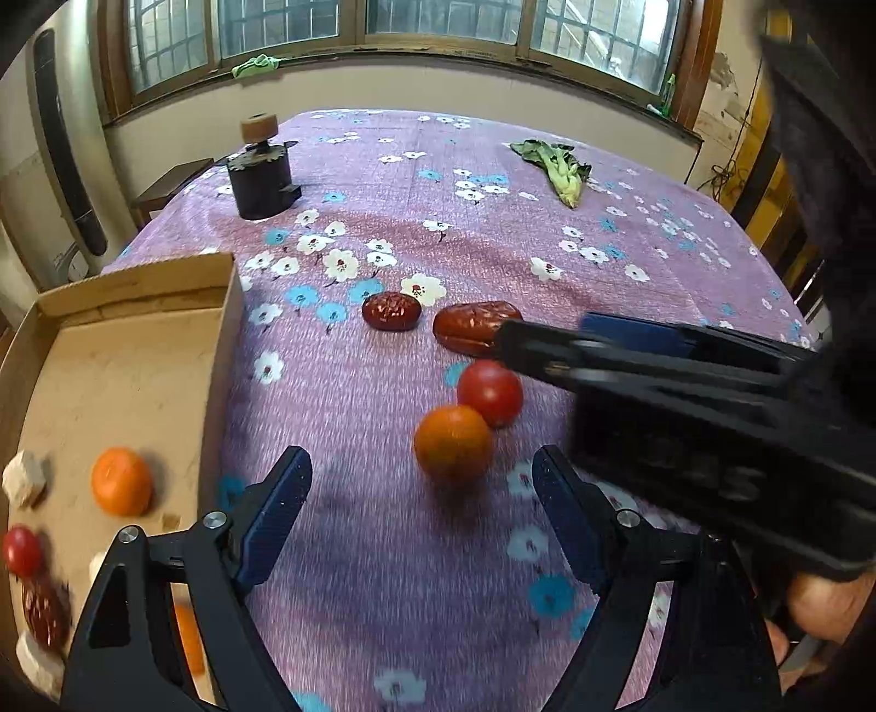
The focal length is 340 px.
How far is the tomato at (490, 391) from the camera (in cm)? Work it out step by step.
Real size ~ 3.1 cm
Edge pixels: (463, 371), (519, 412)
Size in pixels = sqrt((519 - 463)**2 + (412 - 371)**2) = 69 px
Distance from the camera = focal length * real size / size in pixels = 340 * 3.1 / 69 = 15.3 cm
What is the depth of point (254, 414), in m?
0.151
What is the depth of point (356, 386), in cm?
16.5
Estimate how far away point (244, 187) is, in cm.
23.1
